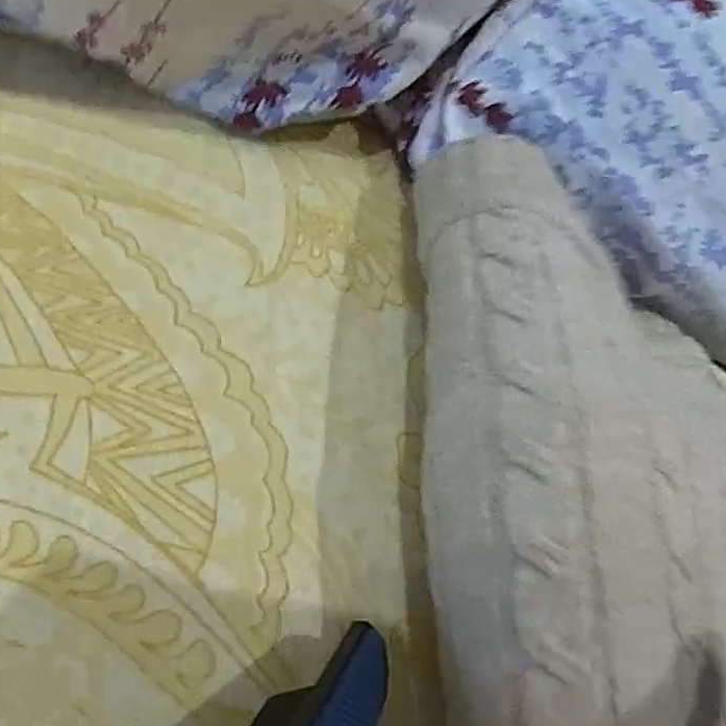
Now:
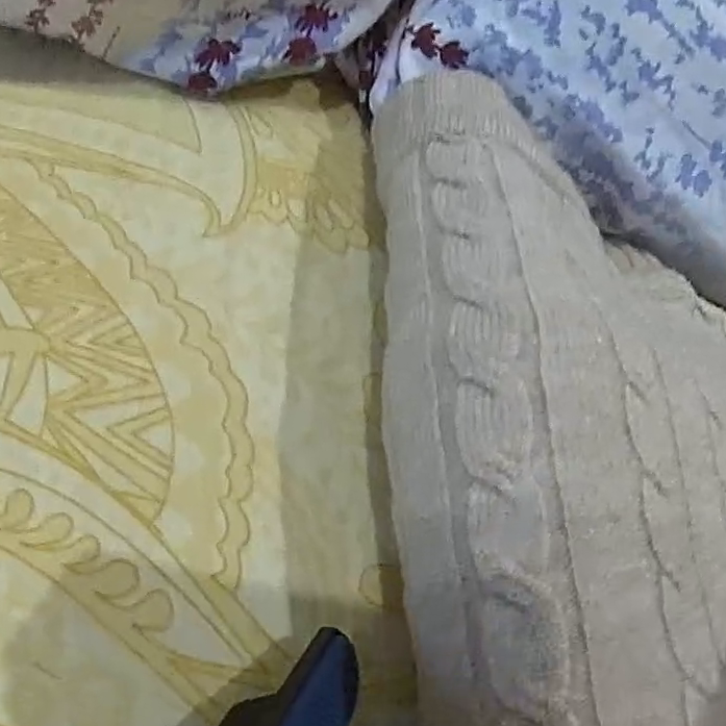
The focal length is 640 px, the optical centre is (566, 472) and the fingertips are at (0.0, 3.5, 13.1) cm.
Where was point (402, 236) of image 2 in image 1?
[448, 307]
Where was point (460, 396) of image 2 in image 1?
[509, 479]
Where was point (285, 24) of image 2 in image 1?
[335, 71]
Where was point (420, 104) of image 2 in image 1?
[469, 170]
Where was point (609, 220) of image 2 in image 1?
[631, 285]
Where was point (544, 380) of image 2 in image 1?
[583, 465]
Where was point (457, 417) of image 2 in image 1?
[505, 500]
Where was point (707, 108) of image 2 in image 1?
out of view
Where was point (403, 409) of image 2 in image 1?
[448, 483]
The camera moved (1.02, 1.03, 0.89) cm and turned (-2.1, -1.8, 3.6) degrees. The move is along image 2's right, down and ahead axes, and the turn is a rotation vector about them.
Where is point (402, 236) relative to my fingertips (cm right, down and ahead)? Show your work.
In image 1: (448, 307)
Lens distortion: too large to triangulate
Depth ~ 12.9 cm
Right of the camera ~ -3.6 cm
Down from the camera ~ -5.1 cm
Offset = (right, down, depth) - fingertips = (-3.6, -5.1, 12.9) - (0.0, 3.5, 13.1) = (-3.6, -8.6, -0.2) cm
Between the fingers? no
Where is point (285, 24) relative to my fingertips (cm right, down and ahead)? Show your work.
In image 1: (335, 71)
Lens distortion: too large to triangulate
Depth ~ 12.5 cm
Right of the camera ~ -7.4 cm
Down from the camera ~ -11.7 cm
Offset = (right, down, depth) - fingertips = (-7.4, -11.7, 12.5) - (0.0, 3.5, 13.1) = (-7.4, -15.2, -0.6) cm
Between the fingers? no
